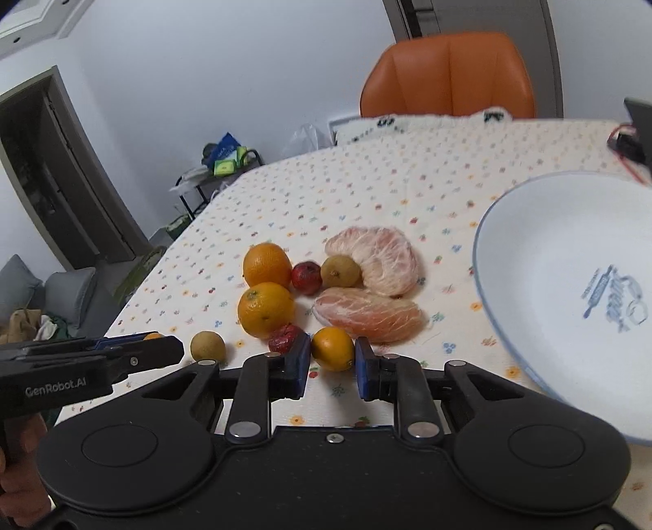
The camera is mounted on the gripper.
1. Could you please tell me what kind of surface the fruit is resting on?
A table with a patterned cloth
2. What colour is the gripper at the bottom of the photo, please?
Black
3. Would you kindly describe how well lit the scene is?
The scene is brightly and fairly evenly lit.
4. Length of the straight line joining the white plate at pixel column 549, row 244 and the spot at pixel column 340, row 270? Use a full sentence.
As the crow flies, the white plate at pixel column 549, row 244 to the spot at pixel column 340, row 270 is 15.1 cm.
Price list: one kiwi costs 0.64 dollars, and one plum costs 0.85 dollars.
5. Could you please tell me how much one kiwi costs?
One kiwi costs 0.64 dollars.
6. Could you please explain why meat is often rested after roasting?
Resting helps the meat keep its juices when it is cut.
